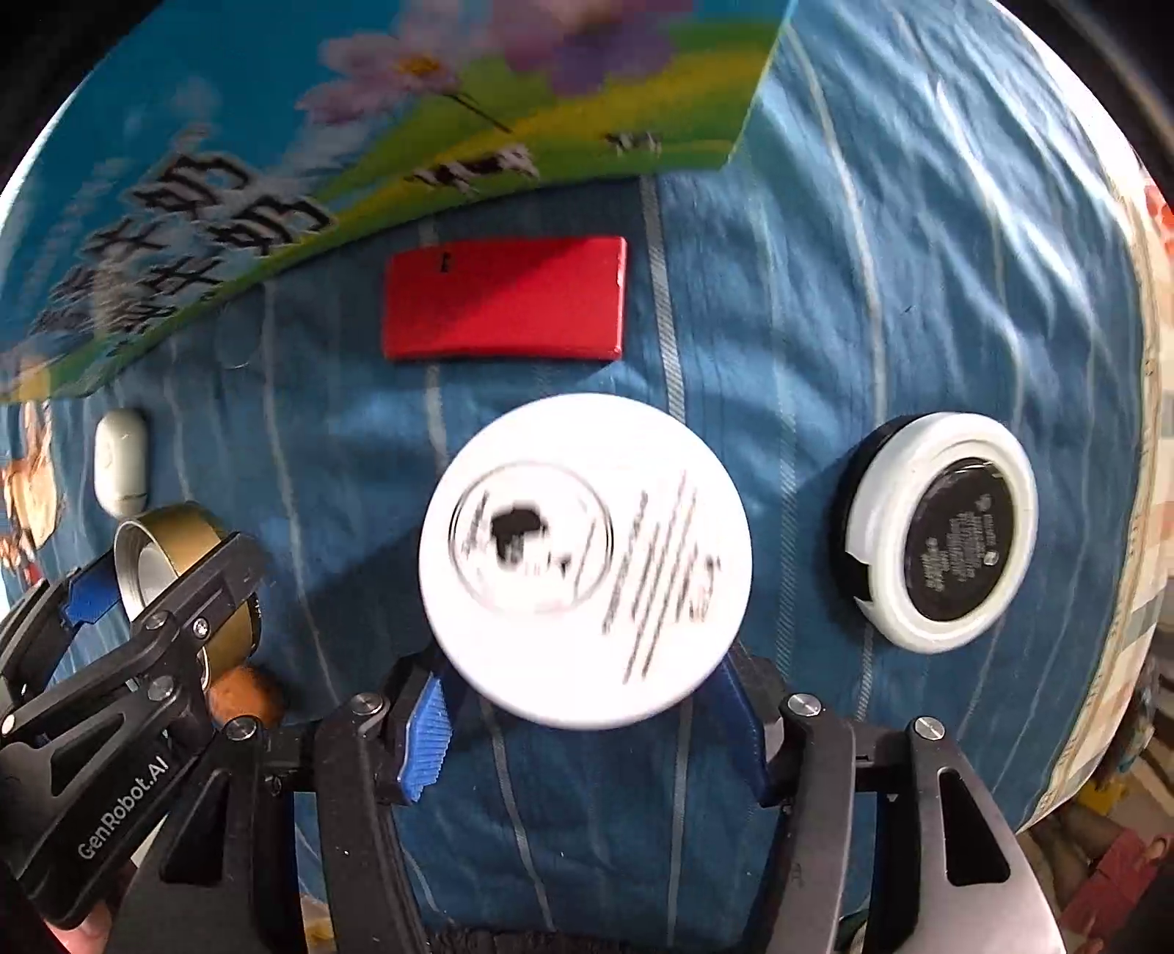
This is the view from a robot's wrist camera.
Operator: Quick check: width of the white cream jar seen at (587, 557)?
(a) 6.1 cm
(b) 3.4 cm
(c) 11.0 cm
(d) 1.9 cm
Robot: (a) 6.1 cm
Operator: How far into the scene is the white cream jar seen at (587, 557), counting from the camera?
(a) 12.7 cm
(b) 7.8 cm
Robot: (b) 7.8 cm
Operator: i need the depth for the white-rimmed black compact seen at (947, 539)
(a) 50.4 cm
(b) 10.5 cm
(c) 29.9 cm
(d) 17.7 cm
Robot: (b) 10.5 cm
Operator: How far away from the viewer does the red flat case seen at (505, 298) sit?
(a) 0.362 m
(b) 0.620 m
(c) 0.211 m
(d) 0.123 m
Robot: (d) 0.123 m
